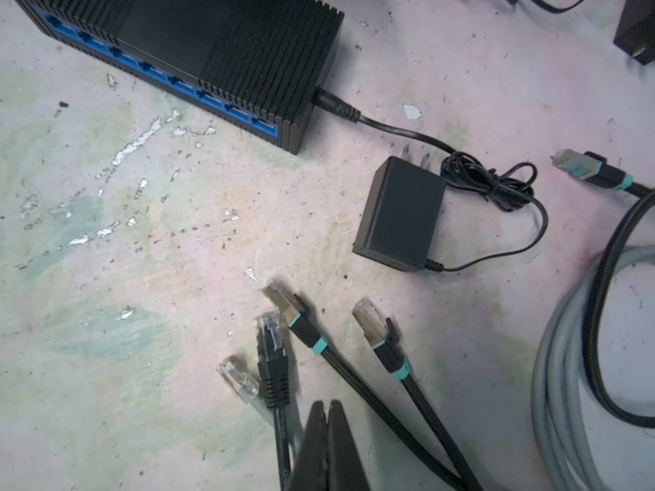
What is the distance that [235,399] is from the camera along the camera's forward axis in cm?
14.2

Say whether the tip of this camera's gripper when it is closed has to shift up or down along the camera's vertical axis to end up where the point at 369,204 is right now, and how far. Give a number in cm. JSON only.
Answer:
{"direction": "up", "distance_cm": 7.5}

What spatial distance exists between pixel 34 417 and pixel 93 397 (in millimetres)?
26

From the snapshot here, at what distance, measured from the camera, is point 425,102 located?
0.185m

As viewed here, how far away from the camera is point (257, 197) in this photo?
0.156 meters

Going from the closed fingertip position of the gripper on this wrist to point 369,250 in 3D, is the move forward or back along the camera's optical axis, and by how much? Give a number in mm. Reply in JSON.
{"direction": "forward", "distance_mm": 47}

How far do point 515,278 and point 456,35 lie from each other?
158 mm

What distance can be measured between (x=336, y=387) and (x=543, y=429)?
132 mm

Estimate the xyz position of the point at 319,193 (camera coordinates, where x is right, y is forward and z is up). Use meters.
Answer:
(-0.005, 0.164, 0.028)

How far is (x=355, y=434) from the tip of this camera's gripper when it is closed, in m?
0.076

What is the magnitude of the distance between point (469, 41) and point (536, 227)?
12.8 cm

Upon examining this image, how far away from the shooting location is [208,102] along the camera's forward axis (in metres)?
0.147

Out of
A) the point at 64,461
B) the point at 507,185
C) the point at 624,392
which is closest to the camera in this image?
the point at 64,461

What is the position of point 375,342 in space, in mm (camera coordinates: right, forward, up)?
(26, 147, -49)

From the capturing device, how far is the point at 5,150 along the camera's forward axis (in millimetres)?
135

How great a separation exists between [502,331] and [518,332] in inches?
0.50

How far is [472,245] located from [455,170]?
0.048 meters

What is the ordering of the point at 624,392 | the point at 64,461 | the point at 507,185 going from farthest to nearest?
the point at 624,392
the point at 507,185
the point at 64,461

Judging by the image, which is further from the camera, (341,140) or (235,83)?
(341,140)

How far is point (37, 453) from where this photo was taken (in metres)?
0.123

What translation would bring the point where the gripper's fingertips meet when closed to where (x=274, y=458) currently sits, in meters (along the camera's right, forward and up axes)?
(-0.026, 0.050, -0.051)

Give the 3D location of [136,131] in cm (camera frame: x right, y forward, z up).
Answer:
(-10.2, 14.8, 5.7)

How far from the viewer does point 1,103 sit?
0.451ft

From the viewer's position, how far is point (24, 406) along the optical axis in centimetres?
12.5

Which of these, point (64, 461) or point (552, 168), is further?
point (552, 168)

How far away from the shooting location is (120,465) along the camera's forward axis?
5.08 inches
